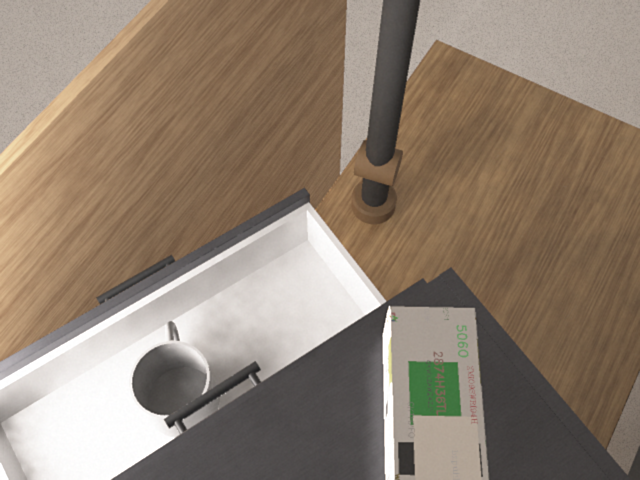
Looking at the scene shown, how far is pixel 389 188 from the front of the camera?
1.266 m

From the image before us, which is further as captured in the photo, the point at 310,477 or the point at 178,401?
the point at 178,401

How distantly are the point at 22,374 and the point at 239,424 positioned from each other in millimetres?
310

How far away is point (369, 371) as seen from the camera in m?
0.661

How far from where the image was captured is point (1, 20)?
256.9 cm

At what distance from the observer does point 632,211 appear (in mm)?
1284

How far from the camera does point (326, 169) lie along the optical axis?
197.5cm

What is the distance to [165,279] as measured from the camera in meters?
0.853

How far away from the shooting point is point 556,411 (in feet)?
2.110

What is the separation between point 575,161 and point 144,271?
0.816 meters

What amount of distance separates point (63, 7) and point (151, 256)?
5.437 feet

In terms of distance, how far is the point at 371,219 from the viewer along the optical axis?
1.254 m

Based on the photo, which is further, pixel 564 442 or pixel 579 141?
pixel 579 141

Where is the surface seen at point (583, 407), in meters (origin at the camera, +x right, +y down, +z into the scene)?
(0.397, 0.252, 1.124)

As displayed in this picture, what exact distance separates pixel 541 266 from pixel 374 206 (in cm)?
29.3

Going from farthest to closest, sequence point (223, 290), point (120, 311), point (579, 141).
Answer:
point (579, 141) → point (223, 290) → point (120, 311)

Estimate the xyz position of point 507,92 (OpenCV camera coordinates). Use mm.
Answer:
(354, -278, 1407)

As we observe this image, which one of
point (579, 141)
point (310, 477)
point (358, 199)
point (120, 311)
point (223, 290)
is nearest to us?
point (310, 477)

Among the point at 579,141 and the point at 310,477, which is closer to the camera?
the point at 310,477

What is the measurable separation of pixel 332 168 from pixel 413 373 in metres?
1.463

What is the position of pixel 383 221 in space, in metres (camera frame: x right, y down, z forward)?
(0.108, -0.031, 1.267)

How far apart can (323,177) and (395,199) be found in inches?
29.30

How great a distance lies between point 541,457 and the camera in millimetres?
625
